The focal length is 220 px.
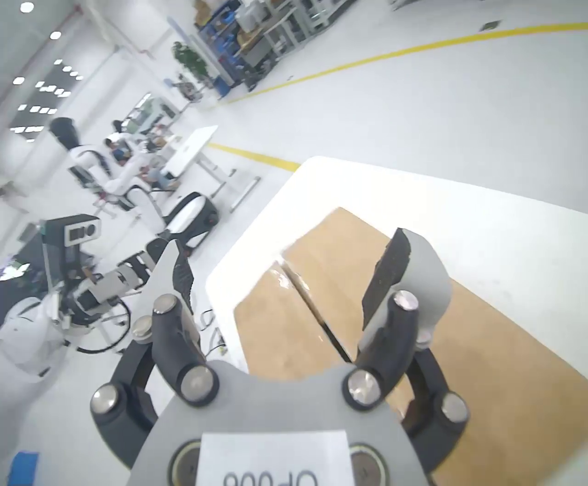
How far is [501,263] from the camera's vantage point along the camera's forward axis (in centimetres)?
29.6

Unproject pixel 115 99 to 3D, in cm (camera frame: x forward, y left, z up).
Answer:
(538.4, 442.4, 342.1)

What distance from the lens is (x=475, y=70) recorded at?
1303 millimetres

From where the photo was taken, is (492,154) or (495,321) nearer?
(495,321)

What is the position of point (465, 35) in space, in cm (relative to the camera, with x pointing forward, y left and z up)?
(151.6, -138.9, 153.0)

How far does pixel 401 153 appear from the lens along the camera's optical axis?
1.33m

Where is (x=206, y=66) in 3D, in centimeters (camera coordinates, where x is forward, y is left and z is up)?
(505.3, 191.5, 392.5)

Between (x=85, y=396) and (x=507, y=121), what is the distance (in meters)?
4.04

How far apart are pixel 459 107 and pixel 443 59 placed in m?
0.66

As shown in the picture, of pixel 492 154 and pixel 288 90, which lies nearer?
pixel 492 154

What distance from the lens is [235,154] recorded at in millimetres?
3073

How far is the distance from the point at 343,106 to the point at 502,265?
215.8 centimetres

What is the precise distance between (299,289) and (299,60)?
4.71 metres

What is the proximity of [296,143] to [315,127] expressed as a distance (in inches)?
9.56

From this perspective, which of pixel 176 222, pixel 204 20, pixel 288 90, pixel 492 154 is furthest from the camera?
pixel 204 20

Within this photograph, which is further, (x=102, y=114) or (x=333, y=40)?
(x=102, y=114)

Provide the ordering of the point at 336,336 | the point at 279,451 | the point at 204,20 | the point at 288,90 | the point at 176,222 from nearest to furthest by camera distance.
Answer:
the point at 279,451
the point at 336,336
the point at 176,222
the point at 288,90
the point at 204,20

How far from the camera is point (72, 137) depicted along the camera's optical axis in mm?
1618

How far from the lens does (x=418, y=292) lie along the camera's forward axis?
78mm

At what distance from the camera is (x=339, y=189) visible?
1.957ft

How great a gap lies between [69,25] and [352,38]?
21.784 ft

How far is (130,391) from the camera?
6.5 cm

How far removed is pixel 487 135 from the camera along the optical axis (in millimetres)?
1053
